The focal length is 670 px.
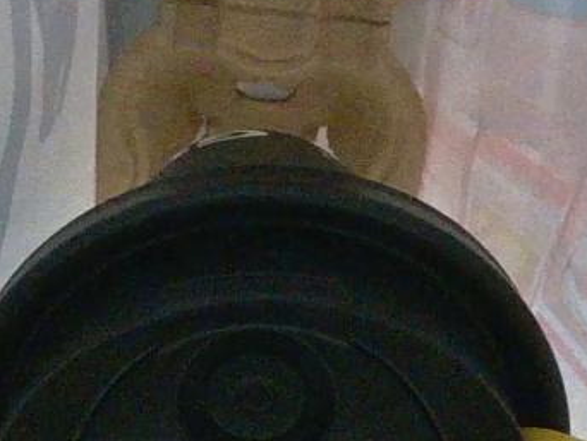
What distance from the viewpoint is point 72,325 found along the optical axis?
7.6 cm

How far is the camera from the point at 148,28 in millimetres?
182

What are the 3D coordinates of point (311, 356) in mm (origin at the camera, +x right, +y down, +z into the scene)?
(2, 16, 78)

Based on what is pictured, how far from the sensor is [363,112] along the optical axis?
197mm

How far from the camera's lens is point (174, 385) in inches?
3.04

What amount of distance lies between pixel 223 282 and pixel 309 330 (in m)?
0.011

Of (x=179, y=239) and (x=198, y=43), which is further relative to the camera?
(x=198, y=43)

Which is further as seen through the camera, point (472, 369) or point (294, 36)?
point (294, 36)

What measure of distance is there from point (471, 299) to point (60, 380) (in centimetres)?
5.1

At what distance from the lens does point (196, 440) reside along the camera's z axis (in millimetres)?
79

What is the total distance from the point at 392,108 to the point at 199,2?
0.062 meters

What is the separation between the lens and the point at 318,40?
0.621ft

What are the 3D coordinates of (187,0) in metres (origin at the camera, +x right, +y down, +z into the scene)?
(-0.029, -0.059, 0.179)

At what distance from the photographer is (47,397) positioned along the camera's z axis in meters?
0.072

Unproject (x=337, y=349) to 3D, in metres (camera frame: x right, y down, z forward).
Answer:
(0.005, 0.015, 0.077)

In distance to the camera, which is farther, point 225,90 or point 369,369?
point 225,90

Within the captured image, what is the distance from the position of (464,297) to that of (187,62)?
0.122 metres

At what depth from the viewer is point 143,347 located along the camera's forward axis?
0.071 metres

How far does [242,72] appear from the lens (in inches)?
7.43

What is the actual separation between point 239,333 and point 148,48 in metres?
0.123

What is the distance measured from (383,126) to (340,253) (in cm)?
12.1
